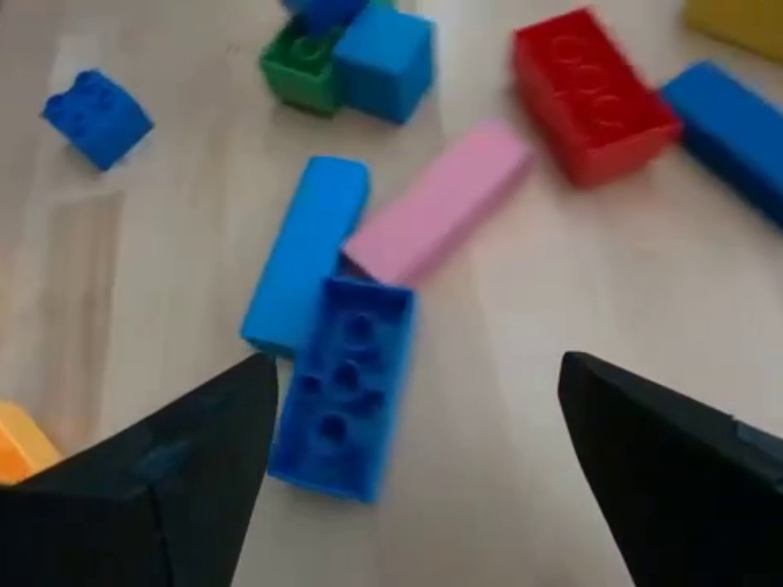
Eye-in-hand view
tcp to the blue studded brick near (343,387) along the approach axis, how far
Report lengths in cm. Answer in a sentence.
The fingertips would draw even with the blue studded brick near (343,387) after a forward move of 4.5 cm.
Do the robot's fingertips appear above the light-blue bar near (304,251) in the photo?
No.
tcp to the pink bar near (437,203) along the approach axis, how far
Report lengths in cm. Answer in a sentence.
The fingertips would draw even with the pink bar near (437,203) after a forward move of 9.0 cm.
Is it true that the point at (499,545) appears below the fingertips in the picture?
Yes.
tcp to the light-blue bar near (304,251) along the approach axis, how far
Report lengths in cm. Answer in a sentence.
The fingertips would draw even with the light-blue bar near (304,251) after a forward move of 8.3 cm.
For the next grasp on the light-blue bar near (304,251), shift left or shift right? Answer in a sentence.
The side of the gripper that the light-blue bar near (304,251) is on is the left.
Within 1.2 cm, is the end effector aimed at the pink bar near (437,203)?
no
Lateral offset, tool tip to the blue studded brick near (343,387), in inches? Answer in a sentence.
To line the gripper up with the blue studded brick near (343,387), it needs to move 0.7 in to the left.
